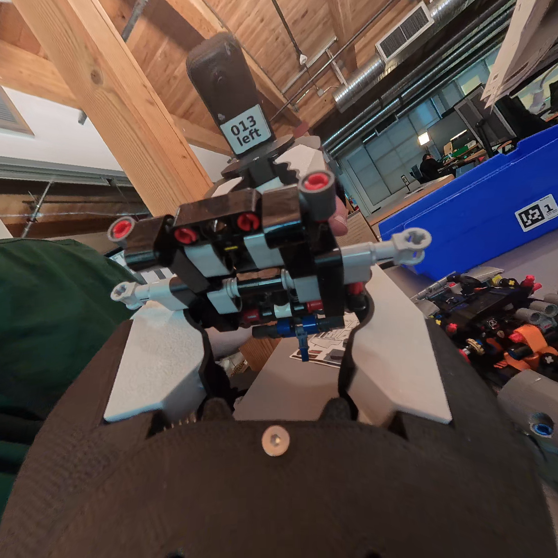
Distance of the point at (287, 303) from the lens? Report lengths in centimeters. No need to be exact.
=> The depth is 10 centimeters.
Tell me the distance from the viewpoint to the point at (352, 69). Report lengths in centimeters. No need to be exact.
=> 416 centimeters.
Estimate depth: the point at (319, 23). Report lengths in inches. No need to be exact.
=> It's roughly 131 inches from the lens.
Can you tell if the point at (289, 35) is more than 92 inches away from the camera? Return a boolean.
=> True
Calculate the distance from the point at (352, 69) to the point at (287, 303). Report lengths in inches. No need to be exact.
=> 223 inches or so.
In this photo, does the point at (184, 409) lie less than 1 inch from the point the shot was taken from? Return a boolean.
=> False
